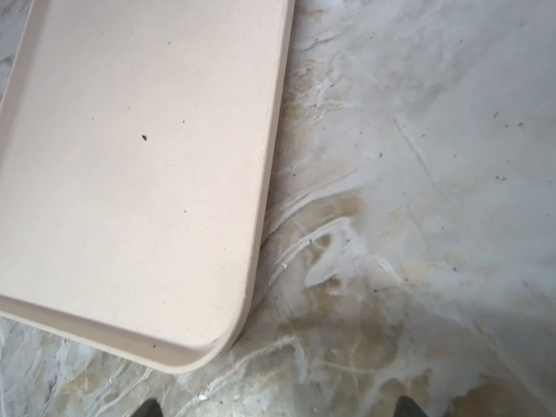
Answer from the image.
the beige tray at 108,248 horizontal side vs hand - left
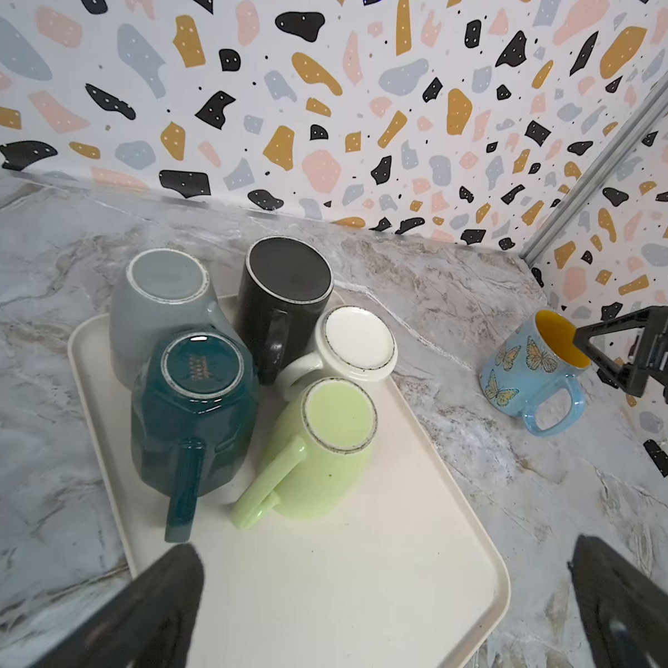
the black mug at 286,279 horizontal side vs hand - left
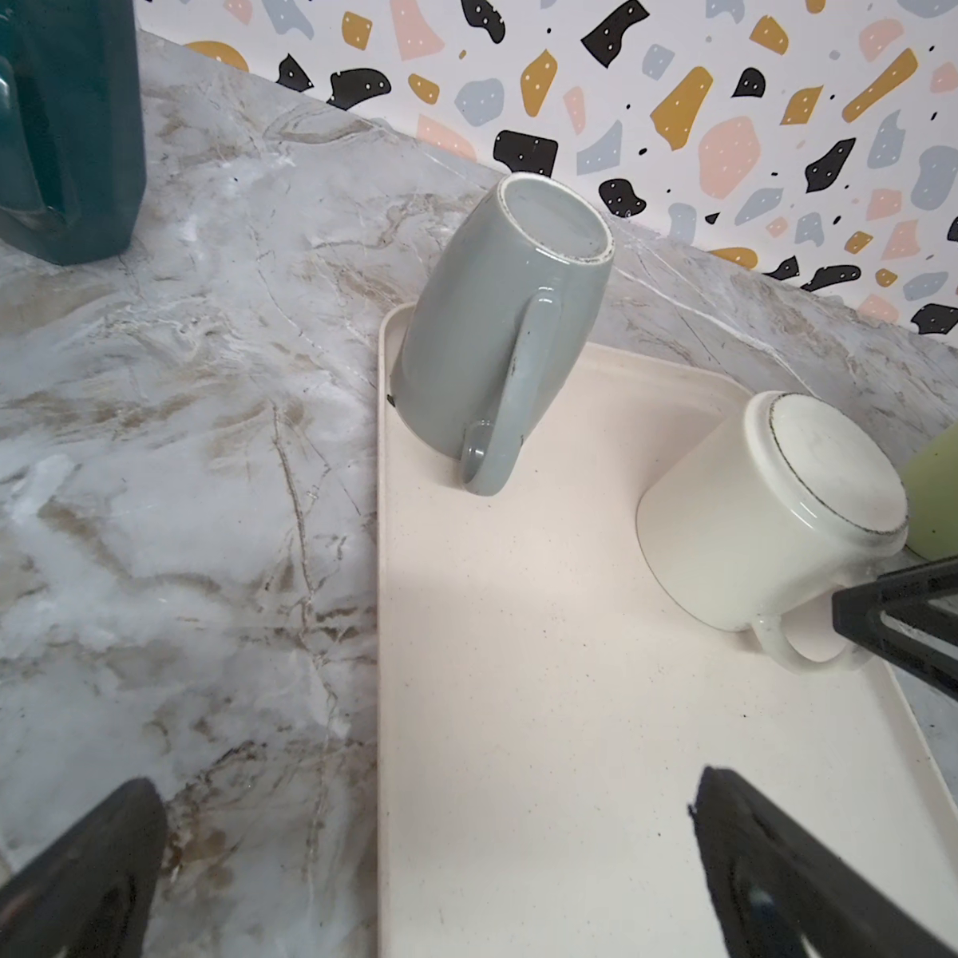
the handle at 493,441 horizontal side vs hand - right
